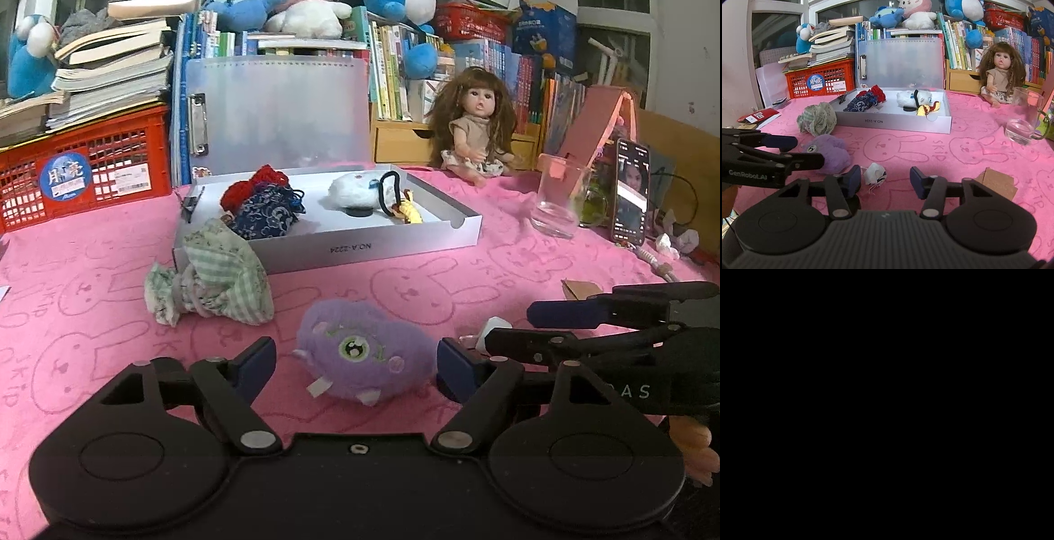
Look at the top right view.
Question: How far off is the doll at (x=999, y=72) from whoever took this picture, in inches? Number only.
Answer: 15.6

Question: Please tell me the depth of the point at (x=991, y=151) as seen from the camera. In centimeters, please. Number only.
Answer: 21.2

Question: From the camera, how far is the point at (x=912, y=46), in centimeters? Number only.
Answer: 50.3

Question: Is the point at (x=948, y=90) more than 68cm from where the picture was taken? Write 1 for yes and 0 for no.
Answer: 0

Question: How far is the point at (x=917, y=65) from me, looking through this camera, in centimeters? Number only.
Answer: 52.7

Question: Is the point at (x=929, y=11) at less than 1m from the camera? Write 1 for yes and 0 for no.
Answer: 1

